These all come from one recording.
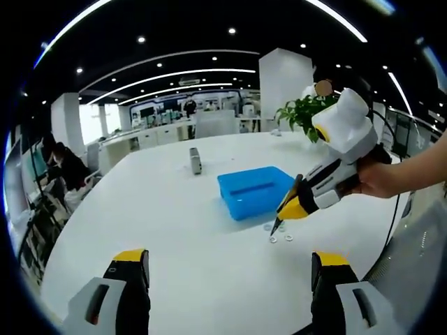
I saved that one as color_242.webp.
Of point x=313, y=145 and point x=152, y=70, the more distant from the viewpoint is point x=152, y=70.
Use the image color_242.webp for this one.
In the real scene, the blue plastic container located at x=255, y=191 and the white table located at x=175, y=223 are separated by 22 cm, point to point.
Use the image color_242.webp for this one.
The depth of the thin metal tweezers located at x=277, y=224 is 23 cm.
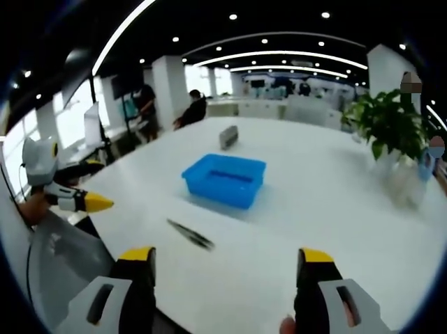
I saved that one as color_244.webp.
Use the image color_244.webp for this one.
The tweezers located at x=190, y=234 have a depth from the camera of 25 cm.
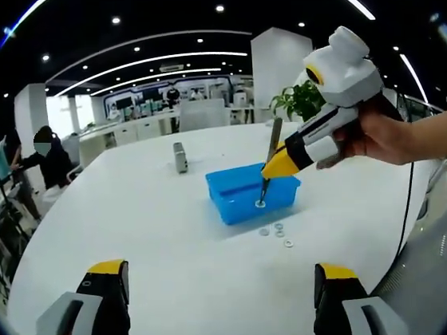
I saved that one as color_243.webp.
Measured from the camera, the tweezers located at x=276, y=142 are 20 cm away.
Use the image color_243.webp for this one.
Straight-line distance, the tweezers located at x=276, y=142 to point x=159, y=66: 580 cm.
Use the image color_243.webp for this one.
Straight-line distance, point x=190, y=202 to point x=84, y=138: 321 cm.
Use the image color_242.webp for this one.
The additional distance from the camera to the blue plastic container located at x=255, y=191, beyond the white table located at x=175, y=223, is 10 cm.
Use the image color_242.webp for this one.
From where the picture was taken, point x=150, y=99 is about 434 cm away.
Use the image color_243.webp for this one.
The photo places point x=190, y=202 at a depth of 36 cm.
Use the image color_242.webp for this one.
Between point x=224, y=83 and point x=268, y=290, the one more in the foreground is point x=268, y=290.
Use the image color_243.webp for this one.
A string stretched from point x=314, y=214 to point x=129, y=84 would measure 607 cm.
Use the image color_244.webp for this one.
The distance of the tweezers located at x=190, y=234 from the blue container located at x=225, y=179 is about 18 cm.
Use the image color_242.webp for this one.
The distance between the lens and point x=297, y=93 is 272 cm.
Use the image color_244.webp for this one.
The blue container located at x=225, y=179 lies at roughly 39 cm from the camera.
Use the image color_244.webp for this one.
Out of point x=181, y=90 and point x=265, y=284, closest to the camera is point x=265, y=284.
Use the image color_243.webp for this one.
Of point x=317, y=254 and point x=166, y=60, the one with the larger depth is point x=166, y=60.
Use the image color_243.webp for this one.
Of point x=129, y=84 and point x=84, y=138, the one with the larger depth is point x=129, y=84.
